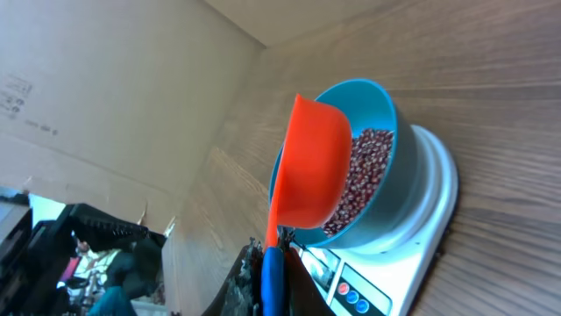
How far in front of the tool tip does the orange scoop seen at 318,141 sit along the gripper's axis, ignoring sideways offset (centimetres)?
Close to 4 centimetres.
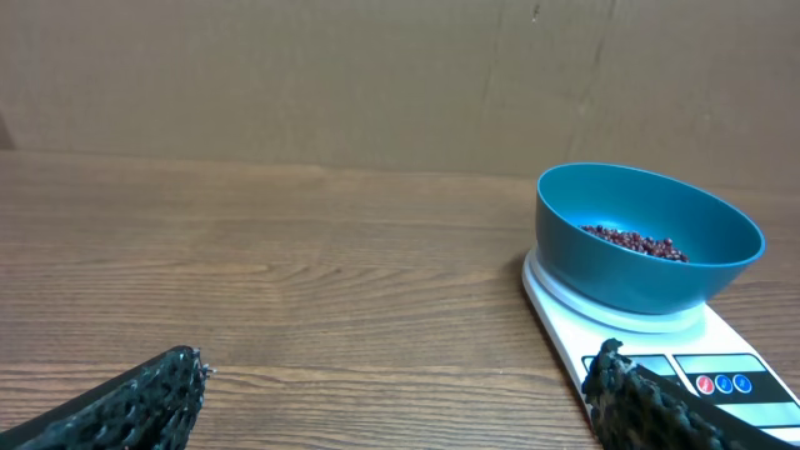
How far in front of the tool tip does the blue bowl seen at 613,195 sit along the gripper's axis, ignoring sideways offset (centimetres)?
Close to 31 centimetres.
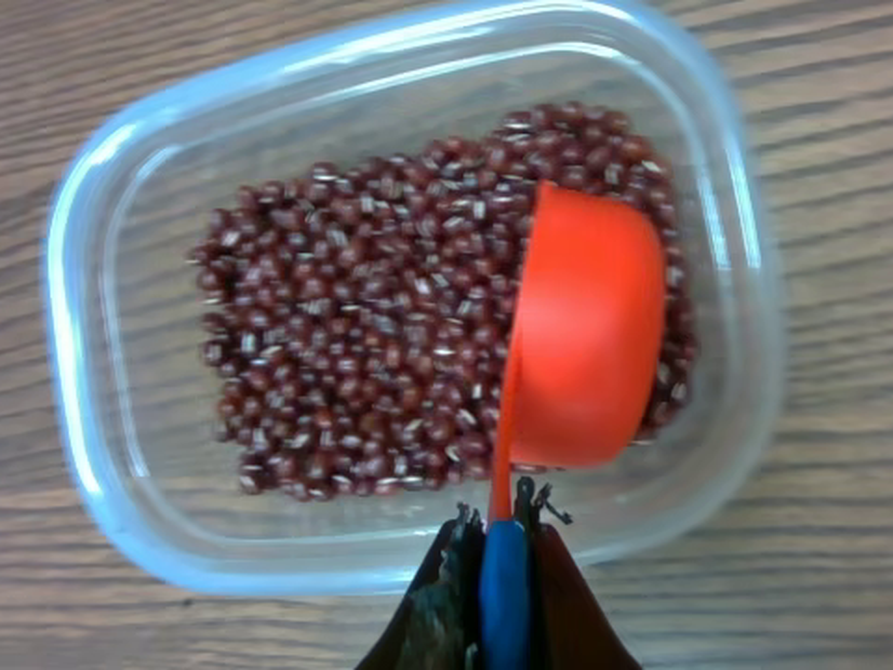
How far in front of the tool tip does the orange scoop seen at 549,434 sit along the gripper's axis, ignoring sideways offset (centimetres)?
Close to 3 centimetres.
